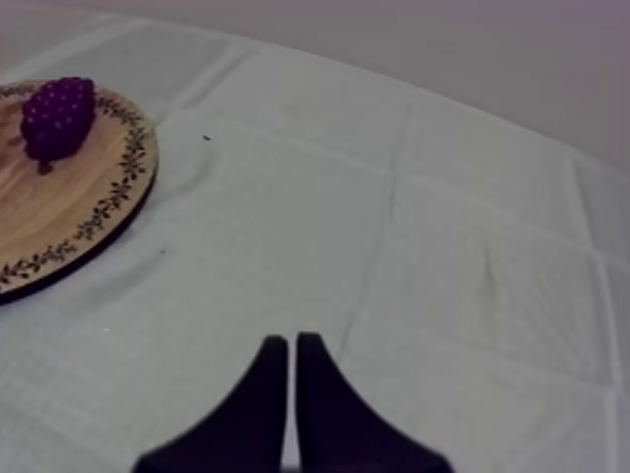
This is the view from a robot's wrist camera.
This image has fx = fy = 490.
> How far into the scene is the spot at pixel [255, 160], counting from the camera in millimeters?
417mm
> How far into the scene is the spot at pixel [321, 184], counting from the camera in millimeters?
416mm
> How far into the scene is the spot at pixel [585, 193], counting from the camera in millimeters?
517mm
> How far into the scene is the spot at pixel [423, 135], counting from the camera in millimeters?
512mm
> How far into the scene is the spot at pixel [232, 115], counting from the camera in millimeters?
460mm
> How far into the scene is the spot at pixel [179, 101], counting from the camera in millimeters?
457mm
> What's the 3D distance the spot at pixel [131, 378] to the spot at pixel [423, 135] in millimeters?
387mm
